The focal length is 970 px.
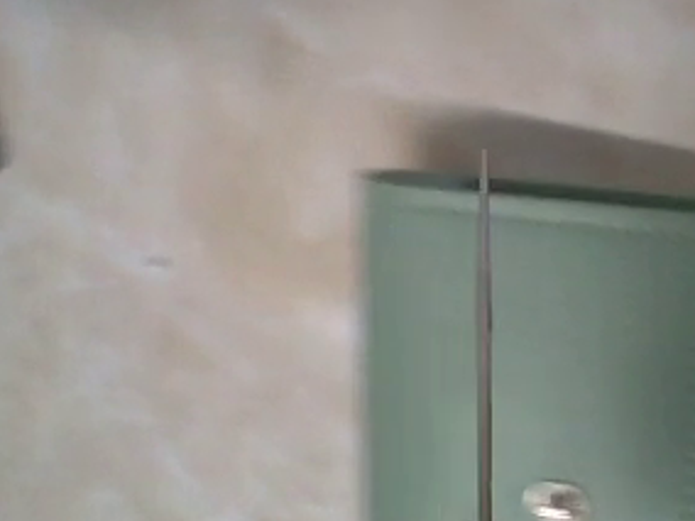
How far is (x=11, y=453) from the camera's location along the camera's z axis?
1.090 feet

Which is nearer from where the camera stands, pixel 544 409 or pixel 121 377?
pixel 544 409

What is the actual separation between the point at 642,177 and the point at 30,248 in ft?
0.67

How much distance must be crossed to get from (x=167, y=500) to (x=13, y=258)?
95 millimetres

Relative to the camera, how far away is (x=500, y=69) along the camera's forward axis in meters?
0.18

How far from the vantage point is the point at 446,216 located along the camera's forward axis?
17.2 cm

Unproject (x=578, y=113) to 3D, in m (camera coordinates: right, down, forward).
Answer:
(0.042, -0.027, 0.171)

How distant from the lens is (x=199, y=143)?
247 millimetres

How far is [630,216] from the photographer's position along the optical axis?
153mm

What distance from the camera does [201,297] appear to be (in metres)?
0.25

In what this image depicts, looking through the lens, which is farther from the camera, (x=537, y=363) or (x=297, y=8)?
(x=297, y=8)

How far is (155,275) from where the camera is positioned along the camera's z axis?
0.27 metres

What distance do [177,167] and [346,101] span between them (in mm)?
62

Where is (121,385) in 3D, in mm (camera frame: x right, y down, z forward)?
(-63, 35, 284)

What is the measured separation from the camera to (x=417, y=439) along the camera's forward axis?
18.7 centimetres

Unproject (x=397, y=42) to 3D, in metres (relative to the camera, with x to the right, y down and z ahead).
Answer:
(0.011, -0.045, 0.198)

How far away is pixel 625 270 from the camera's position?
15.6 centimetres

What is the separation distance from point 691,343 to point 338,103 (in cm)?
9.6

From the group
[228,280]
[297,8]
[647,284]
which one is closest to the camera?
[647,284]

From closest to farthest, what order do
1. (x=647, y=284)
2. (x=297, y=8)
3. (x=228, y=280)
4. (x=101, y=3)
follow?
(x=647, y=284)
(x=297, y=8)
(x=228, y=280)
(x=101, y=3)

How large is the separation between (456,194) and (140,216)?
0.12 m

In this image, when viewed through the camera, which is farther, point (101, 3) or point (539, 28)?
point (101, 3)
